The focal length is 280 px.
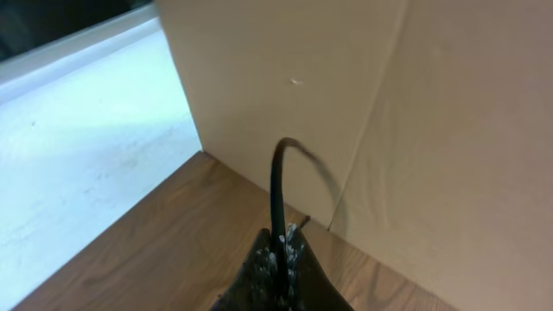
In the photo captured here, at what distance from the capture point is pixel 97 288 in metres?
0.556

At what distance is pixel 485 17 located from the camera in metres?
0.234

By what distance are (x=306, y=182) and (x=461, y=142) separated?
1.013 feet

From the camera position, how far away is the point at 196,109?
66.4cm

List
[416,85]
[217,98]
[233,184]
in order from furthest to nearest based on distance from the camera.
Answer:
[233,184] → [217,98] → [416,85]

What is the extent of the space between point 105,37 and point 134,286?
1.549 ft

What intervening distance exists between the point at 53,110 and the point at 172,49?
0.233 m

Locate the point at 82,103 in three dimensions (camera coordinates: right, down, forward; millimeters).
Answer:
(-324, -86, 471)

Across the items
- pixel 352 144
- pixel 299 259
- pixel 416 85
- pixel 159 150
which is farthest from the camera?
pixel 159 150

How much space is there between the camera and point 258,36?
1.300 ft

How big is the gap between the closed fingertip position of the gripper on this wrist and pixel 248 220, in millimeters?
584

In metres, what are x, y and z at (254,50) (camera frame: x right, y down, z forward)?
(-0.029, -0.155, 0.419)

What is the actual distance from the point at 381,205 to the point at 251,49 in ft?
1.087

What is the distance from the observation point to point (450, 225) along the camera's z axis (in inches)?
16.25

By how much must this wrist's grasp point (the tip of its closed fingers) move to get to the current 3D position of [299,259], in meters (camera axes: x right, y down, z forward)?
(0.007, -0.008, -0.024)

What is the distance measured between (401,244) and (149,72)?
1.907ft

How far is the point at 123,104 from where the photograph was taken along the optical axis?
533mm

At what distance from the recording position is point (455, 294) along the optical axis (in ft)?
1.681

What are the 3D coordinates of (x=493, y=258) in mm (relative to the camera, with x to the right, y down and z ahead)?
(320, 152, 404)

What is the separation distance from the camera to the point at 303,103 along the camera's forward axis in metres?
0.430

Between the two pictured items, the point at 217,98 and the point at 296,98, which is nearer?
the point at 296,98

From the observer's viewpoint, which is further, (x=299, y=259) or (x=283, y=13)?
(x=283, y=13)

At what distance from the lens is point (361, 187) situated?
480 mm

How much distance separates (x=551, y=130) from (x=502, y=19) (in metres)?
0.116

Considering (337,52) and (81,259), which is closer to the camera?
(337,52)

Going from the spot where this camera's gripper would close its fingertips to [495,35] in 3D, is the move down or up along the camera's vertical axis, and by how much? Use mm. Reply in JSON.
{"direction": "up", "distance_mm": 136}

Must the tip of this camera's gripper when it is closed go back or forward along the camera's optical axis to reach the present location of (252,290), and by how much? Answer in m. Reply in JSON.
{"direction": "back", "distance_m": 0.036}
